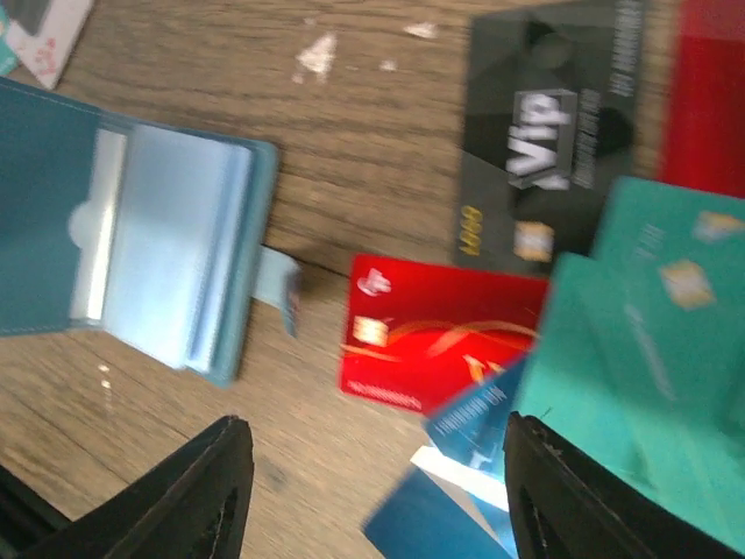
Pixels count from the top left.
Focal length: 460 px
Prompt: If the arm slides the glossy red VIP card seen at (431, 328) to the left in the image, does that move it away from or toward the black faceted VIP card seen at (554, 66)?
Response: Away from.

Prompt: If a caption for this image read 'the black faceted VIP card seen at (554, 66) is on the left, the glossy red VIP card seen at (431, 328) is on the right', would the caption contain an error?
Response: Yes.

